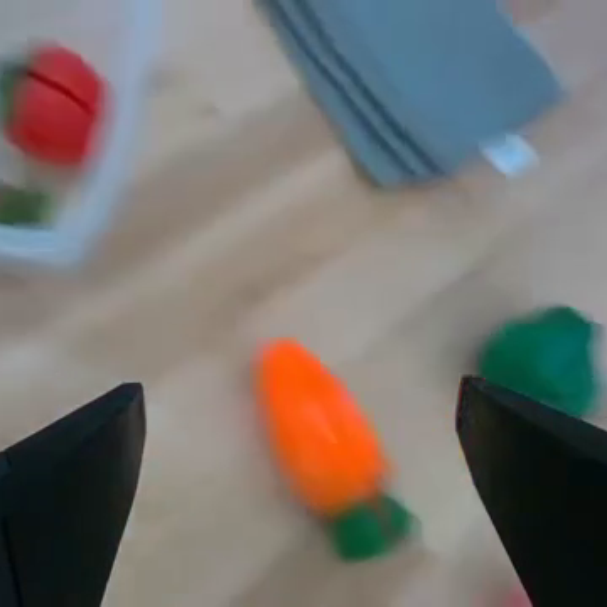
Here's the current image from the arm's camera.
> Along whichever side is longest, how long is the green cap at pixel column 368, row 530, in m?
I'd guess 0.031 m.
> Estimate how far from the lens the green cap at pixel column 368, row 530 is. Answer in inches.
I'd estimate 8.1 in.
